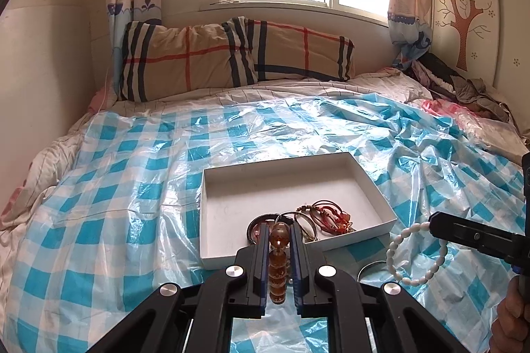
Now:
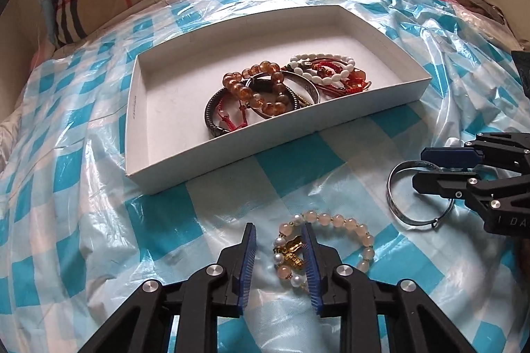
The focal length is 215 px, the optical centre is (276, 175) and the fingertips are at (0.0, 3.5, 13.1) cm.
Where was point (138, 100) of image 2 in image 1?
[203, 206]
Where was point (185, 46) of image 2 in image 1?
[238, 173]
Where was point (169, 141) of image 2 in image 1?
[221, 241]
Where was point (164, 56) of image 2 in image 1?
[222, 176]
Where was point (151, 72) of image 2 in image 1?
[210, 183]
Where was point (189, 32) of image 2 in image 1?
[241, 161]
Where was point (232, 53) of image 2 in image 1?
[270, 186]
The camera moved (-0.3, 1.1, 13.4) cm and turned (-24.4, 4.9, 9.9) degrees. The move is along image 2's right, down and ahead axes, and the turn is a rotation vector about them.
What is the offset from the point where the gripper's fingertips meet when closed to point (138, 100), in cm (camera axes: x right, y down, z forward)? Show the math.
Match in image 1: (203, 206)
Lens distortion: too large to triangulate
Depth by eye ≈ 17.5 cm
Right of the camera ≈ -13.9 cm
Down from the camera ≈ -7.6 cm
Offset = (right, down, depth) - fingertips = (-13.9, -7.6, 17.5) - (0.0, 3.5, 13.1) = (-13.9, -11.1, 4.4) cm
If I closed now, would that point be between the fingertips? no
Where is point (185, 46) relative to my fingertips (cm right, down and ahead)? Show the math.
Match in image 1: (238, 173)
Lens distortion: too large to triangulate
Depth by eye ≈ 21.3 cm
Right of the camera ≈ -11.2 cm
Down from the camera ≈ -16.0 cm
Offset = (right, down, depth) - fingertips = (-11.2, -16.0, 21.3) - (0.0, 3.5, 13.1) = (-11.2, -19.5, 8.2) cm
If I closed now, would that point be between the fingertips? no
